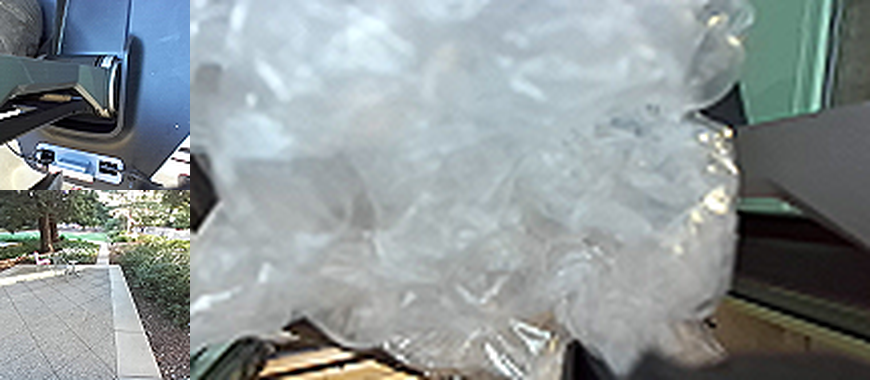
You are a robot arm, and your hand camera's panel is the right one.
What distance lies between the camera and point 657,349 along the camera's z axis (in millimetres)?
120
